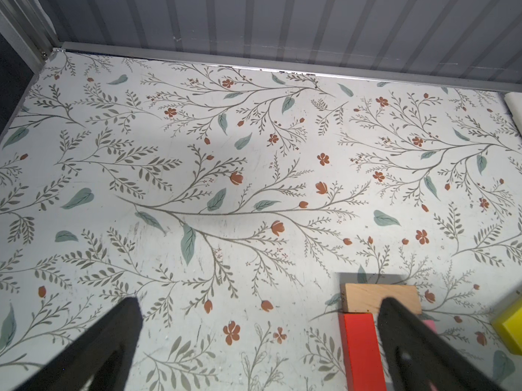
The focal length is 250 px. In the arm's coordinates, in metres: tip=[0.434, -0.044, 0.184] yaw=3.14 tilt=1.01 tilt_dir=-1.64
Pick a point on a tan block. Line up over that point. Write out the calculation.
Tan block: pixel (365, 293)
Where the gripper would land: (239, 318)
Error right in the image ≈ 0.123 m
Error up in the image ≈ 0.019 m
Image right, in the arm's axes = (cos(yaw), sin(yaw)) = (cos(3.14), sin(3.14)) = (-1.000, 0.002)
Image up, in the arm's axes = (-sin(yaw), cos(yaw)) = (-0.002, -1.000)
Move = error right * image right + error up * image up = 0.123 * (-1.000, 0.002) + 0.019 * (-0.002, -1.000) = (-0.123, -0.019) m
New position = tip + move = (0.434, -0.044) + (-0.123, -0.019) = (0.311, -0.063) m
Length of the move = sqrt((-0.123)^2 + (-0.019)^2) = 0.124 m
Lined up before the move (within 0.02 m)? 0.124 >= 0.02, so no
